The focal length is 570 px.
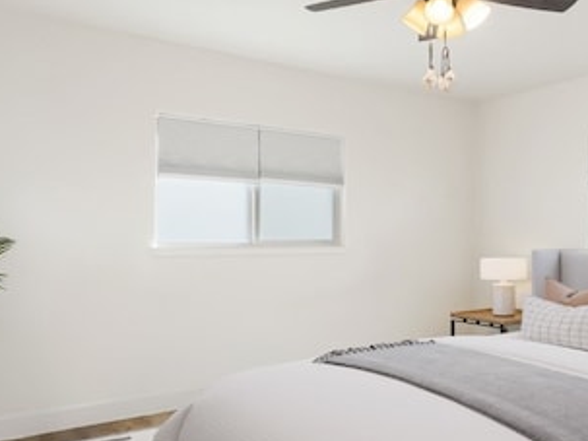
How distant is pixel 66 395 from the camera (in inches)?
142

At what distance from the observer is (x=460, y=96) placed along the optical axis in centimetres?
514

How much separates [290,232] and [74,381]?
1.82m

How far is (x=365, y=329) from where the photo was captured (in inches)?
184

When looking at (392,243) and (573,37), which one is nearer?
(573,37)

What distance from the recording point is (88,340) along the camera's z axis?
368cm

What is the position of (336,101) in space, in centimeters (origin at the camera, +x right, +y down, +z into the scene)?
(37, -96, 463)

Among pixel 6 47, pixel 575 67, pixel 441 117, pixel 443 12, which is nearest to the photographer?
pixel 443 12

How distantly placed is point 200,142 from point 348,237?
1.40 m

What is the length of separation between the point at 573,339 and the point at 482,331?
188 centimetres

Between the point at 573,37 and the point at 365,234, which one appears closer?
the point at 573,37

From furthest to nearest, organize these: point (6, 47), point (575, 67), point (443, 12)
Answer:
point (575, 67), point (6, 47), point (443, 12)

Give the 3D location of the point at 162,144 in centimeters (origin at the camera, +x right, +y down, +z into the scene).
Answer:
(-88, -52, 401)

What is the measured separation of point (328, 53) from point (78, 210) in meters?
1.96

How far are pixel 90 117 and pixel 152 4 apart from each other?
0.85 m

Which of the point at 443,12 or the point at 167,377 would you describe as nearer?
the point at 443,12

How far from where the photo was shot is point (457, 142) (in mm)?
5236

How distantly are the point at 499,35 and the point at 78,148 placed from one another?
9.01 feet

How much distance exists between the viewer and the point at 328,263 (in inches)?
179

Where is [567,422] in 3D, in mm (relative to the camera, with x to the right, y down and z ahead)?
(927, 680, 1840)

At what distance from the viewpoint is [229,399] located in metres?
2.61

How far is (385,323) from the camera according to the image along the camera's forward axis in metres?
4.78

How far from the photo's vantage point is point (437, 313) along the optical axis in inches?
200
